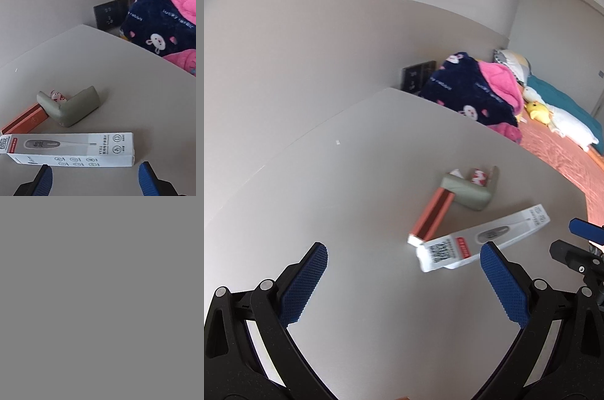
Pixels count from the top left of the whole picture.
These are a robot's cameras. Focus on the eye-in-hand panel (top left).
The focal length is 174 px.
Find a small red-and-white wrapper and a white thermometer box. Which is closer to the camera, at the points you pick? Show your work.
Small red-and-white wrapper: at (56, 96), depth ≈ 21.5 cm
White thermometer box: at (67, 149), depth ≈ 17.1 cm
Compare the depths: 17.1 < 21.5
Closer: white thermometer box
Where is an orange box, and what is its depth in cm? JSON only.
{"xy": [24, 121], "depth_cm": 21.5}
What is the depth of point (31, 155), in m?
0.177
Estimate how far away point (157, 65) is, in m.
0.263
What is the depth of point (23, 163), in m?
0.198
